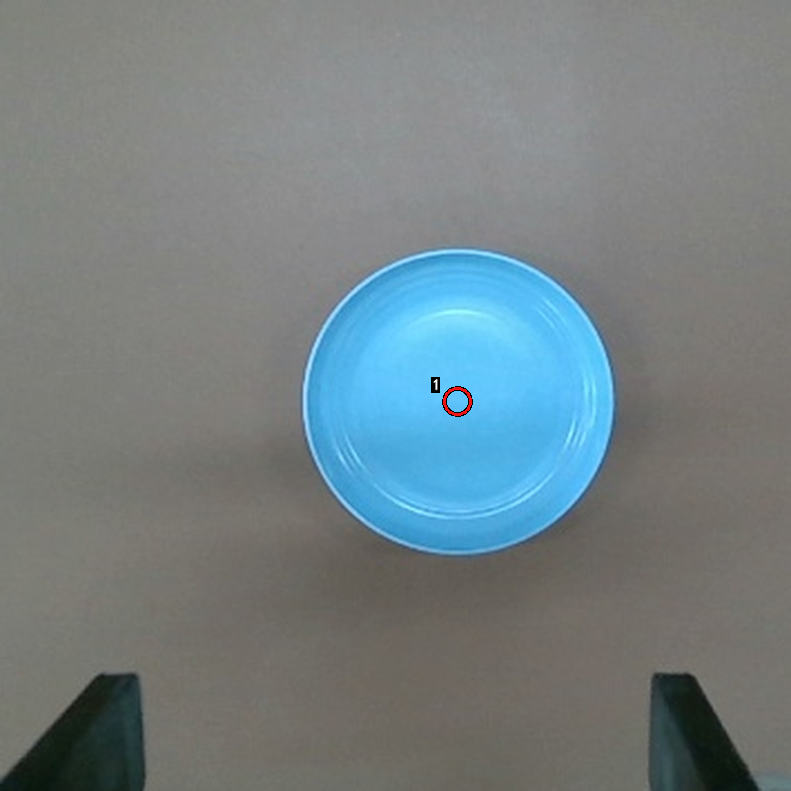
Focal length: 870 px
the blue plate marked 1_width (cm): 20
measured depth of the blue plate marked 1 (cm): 57
